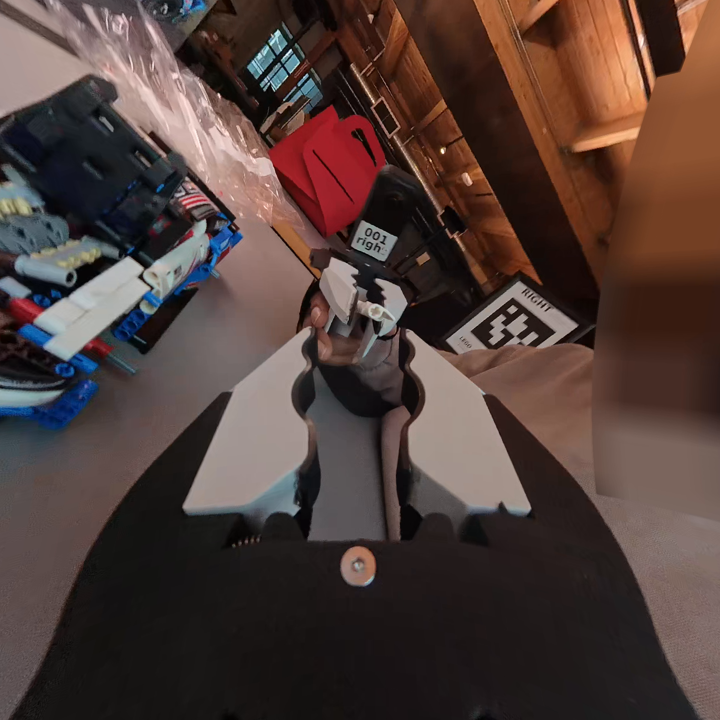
**Work out how far the surface at (x=148, y=257) is from the camera's viewpoint.
1: 3.1 inches
2: 6.3 inches
3: 1.5 inches
4: 0.8 inches**
2

**Compute the depth of the red bag located at (x=327, y=171) in camera coordinates.
1: 35.5 inches
2: 70.9 inches
3: 50.2 inches**
1

**What's the distance to the surface at (x=150, y=121) from the camera position?
1: 9.2 inches
2: 40.2 inches
3: 15.0 inches
4: 24.6 inches**
3

**Does the surface at (x=69, y=330) sit beyond the 2 inches mark from the camera?
1: No
2: Yes**
2

**Determine whether the surface at (x=411, y=345) or the surface at (x=237, y=56) is closer to the camera.
1: the surface at (x=237, y=56)
2: the surface at (x=411, y=345)**
2

**Is the surface at (x=110, y=351) set back farther from the camera than the surface at (x=443, y=78)?
1: Yes
2: No**
2

**Find the real distance, not the image one, between the red bag located at (x=327, y=171) and the surface at (x=69, y=330).
1: 19.7 inches
2: 140.1 inches
3: 72.8 inches
4: 37.9 inches**
4

